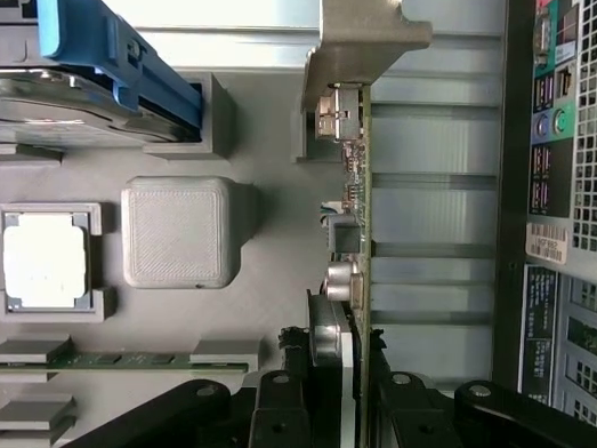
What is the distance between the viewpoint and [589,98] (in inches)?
7.42

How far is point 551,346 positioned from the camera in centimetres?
24.4

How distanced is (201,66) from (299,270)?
0.420ft

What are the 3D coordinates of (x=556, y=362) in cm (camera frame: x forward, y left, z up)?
(24.4, -14.2, -7.6)

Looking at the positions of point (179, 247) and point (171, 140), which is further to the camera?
point (171, 140)

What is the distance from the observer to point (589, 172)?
0.19m

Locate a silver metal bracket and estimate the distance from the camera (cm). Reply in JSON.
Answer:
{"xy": [364, 36], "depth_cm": 9.0}

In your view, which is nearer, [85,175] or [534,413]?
[534,413]

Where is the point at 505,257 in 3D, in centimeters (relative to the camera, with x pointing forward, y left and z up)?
(24.2, -11.3, -1.8)

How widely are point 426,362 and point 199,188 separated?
202 millimetres

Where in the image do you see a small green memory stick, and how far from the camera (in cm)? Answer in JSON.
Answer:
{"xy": [127, 361], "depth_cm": 24.4}

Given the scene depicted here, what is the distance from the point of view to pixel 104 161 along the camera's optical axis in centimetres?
25.1

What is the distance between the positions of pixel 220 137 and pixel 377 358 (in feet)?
0.47

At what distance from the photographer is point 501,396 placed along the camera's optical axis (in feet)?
0.33

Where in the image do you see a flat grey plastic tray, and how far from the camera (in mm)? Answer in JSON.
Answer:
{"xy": [264, 311], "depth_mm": 258}

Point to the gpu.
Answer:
(362,220)

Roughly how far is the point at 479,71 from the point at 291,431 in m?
0.23

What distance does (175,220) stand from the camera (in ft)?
0.37

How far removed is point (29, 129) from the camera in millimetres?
165

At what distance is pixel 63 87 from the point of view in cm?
11.1

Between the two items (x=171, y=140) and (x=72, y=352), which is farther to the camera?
(x=72, y=352)

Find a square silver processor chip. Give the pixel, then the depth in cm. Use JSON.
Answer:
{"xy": [43, 258], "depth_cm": 24.0}
